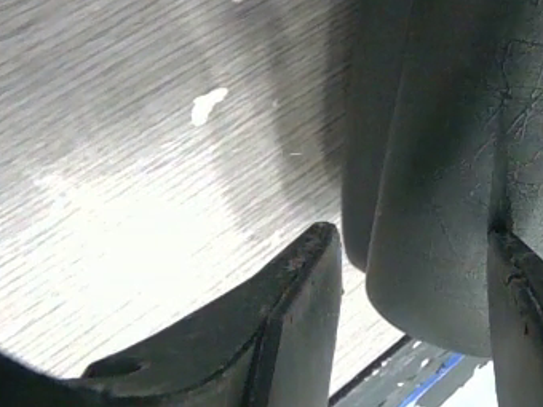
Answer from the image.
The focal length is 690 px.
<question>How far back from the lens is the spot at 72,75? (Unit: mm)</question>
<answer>142 mm</answer>
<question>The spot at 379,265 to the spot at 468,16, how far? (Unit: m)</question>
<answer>0.074 m</answer>
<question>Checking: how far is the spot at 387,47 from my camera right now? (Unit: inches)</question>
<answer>5.9 in</answer>
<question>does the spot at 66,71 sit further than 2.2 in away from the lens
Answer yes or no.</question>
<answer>Yes</answer>
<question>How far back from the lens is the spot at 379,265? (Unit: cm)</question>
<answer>17.4 cm</answer>
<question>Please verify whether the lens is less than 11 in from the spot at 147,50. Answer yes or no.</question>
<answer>Yes</answer>
